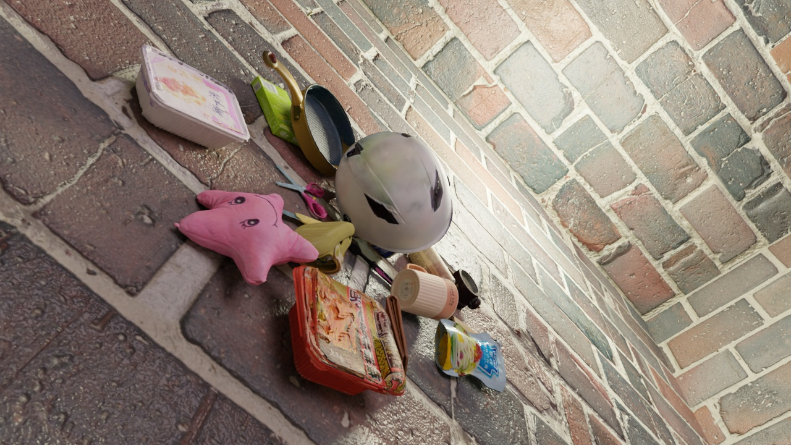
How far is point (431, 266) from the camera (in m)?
1.198
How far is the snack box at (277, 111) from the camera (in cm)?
117.4
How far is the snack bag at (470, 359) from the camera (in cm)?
109.4
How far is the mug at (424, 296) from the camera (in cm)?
107.9
